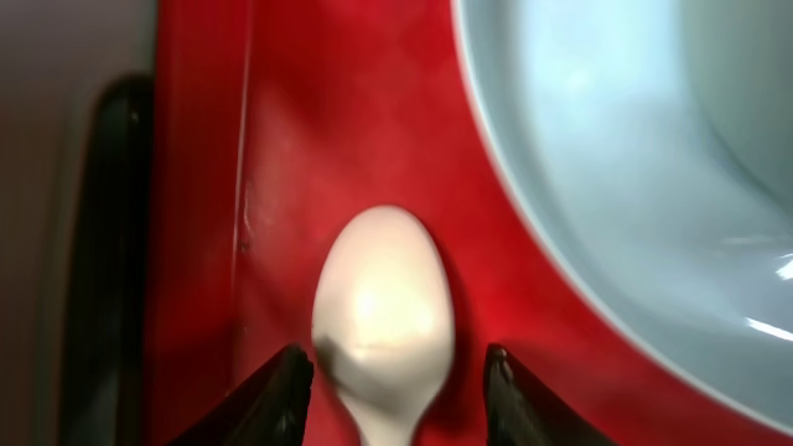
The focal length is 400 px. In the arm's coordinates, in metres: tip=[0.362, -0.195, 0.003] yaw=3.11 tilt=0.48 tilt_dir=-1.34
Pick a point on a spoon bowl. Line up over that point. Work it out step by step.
Spoon bowl: pixel (381, 297)
Going straight down, the gripper lands at: (392, 366)
Error right in the picture ≈ -0.003 m
Error up in the picture ≈ 0.017 m
Picture right, in the arm's axes = (cos(yaw), sin(yaw)) = (cos(3.11), sin(3.11)) = (-1.000, 0.032)
Picture up, in the arm's axes = (-sin(yaw), cos(yaw)) = (-0.032, -1.000)
Move = error right × picture right + error up × picture up = -0.003 × (-1.000, 0.032) + 0.017 × (-0.032, -1.000) = (0.002, -0.017) m
Target = tip + move = (0.362, -0.195) + (0.002, -0.017) = (0.364, -0.212) m
Length of the move = √(0.002² + (-0.017)²) = 0.017 m
Lined up to begin with (within 0.02 m)? 0.017 < 0.02, so yes
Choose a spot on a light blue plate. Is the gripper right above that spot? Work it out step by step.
Light blue plate: pixel (621, 186)
Going straight down, the gripper lands at: (392, 366)
Error right in the picture ≈ 0.050 m
Error up in the picture ≈ 0.043 m
Picture right, in the arm's axes = (cos(yaw), sin(yaw)) = (cos(3.11), sin(3.11)) = (-1.000, 0.032)
Picture up, in the arm's axes = (-sin(yaw), cos(yaw)) = (-0.032, -1.000)
Move = error right × picture right + error up × picture up = 0.050 × (-1.000, 0.032) + 0.043 × (-0.032, -1.000) = (-0.051, -0.041) m
Target = tip + move = (0.362, -0.195) + (-0.051, -0.041) = (0.311, -0.236) m
Length of the move = √((-0.051)² + (-0.041)²) = 0.065 m
Lined up (within 0.02 m)? 0.065 ≥ 0.02, so no
